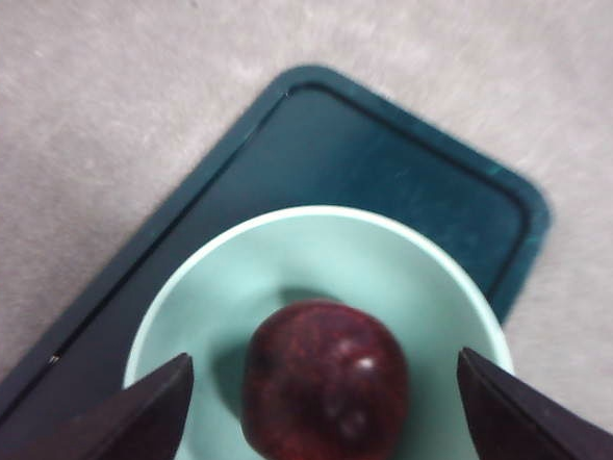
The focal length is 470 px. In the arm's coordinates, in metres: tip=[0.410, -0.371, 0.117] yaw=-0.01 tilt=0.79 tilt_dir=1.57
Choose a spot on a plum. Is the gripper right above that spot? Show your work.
Plum: at (327, 391)
Going straight down, the gripper lands at: (331, 381)
Gap right in the picture ≈ -0.002 m
Gap up in the picture ≈ -0.003 m
Picture right, in the arm's axes = (cos(yaw), sin(yaw)) = (cos(-0.01), sin(-0.01)) = (1.000, -0.010)
Picture up, in the arm's axes = (-sin(yaw), cos(yaw)) = (0.010, 1.000)
Move = gap right × picture right + gap up × picture up = -0.002 × (1.000, -0.010) + (-0.003) × (0.010, 1.000) = (-0.002, -0.003) m
New position = tip + move = (0.410, -0.371) + (-0.002, -0.003) = (0.408, -0.374) m
Distance to move = √((-0.002)² + (-0.003)²) = 0.004 m
Lined up (within 0.02 m)? 0.004 < 0.02, so yes
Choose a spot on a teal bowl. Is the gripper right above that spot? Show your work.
Teal bowl: at (424, 292)
Going straight down, the gripper lands at: (331, 381)
Gap right in the picture ≈ 0.037 m
Gap up in the picture ≈ 0.037 m
Picture right, in the arm's axes = (cos(yaw), sin(yaw)) = (cos(-0.01), sin(-0.01)) = (1.000, -0.010)
Picture up, in the arm's axes = (-sin(yaw), cos(yaw)) = (0.010, 1.000)
Move = gap right × picture right + gap up × picture up = 0.037 × (1.000, -0.010) + 0.037 × (0.010, 1.000) = (0.037, 0.037) m
New position = tip + move = (0.410, -0.371) + (0.037, 0.037) = (0.447, -0.334) m
Distance to move = √(0.037² + 0.037²) = 0.052 m
Lined up (within 0.02 m)? 0.052 ≥ 0.02, so no
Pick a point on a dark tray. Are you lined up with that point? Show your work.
Dark tray: at (351, 146)
Going straight down, the gripper lands at: (331, 381)
Gap right in the picture ≈ 0.011 m
Gap up in the picture ≈ 0.129 m
Picture right, in the arm's axes = (cos(yaw), sin(yaw)) = (cos(-0.01), sin(-0.01)) = (1.000, -0.010)
Picture up, in the arm's axes = (-sin(yaw), cos(yaw)) = (0.010, 1.000)
Move = gap right × picture right + gap up × picture up = 0.011 × (1.000, -0.010) + 0.129 × (0.010, 1.000) = (0.012, 0.129) m
New position = tip + move = (0.410, -0.371) + (0.012, 0.129) = (0.422, -0.242) m
Distance to move = √(0.012² + 0.129²) = 0.130 m
Lined up (within 0.02 m)? 0.130 ≥ 0.02, so no
